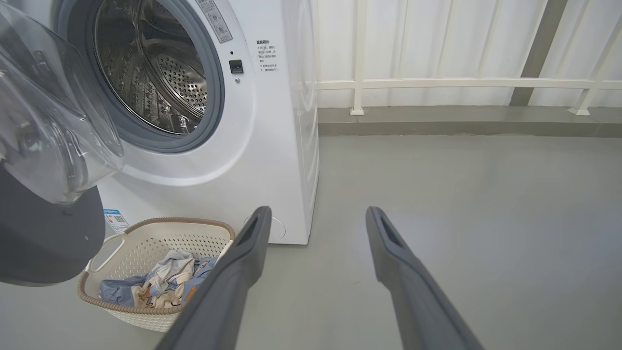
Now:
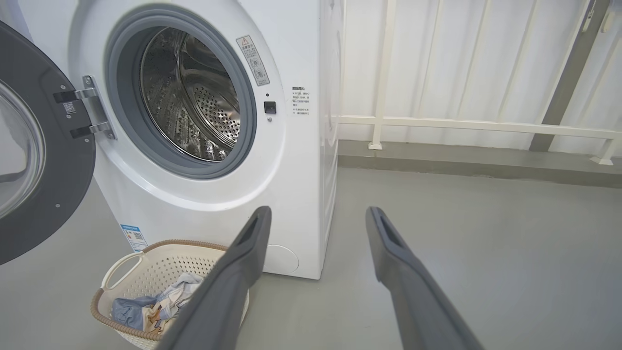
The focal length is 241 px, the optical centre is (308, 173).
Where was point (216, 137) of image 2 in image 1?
[189, 111]
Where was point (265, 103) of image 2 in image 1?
[230, 62]
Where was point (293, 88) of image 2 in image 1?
[258, 42]
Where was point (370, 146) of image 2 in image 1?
[352, 111]
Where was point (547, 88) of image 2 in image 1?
[526, 39]
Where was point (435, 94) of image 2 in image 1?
[415, 52]
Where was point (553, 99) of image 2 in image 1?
[532, 51]
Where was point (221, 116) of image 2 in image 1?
[192, 89]
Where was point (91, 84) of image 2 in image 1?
[43, 59]
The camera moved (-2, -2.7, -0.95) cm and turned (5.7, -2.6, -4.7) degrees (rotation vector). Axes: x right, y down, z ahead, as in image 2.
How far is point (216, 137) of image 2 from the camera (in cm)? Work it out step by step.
Same point in image 1: (189, 111)
Lens distortion: small
Corrected for the turn = (189, 111) rotated by (-5.7, 2.6, 4.7) degrees = (209, 128)
Parallax in y = 128 - 137 = -9 px, too small to triangulate
Depth by eye ≈ 71.9 cm
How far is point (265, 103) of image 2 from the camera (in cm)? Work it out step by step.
Same point in image 1: (230, 62)
Lens distortion: small
Corrected for the turn = (230, 62) rotated by (-5.7, 2.6, 4.7) degrees = (253, 86)
Parallax in y = 86 - 103 = -17 px
Pixels from centre = 86 - 173 = -87 px
Depth = (focal length · move down - pixels from centre · move ahead) / parallax = (241 · (-2.7) - (-87) · (-0.95)) / (-17) = (-650.7 - 82.65) / (-17) = -733.35 / (-17) = 43.1 cm
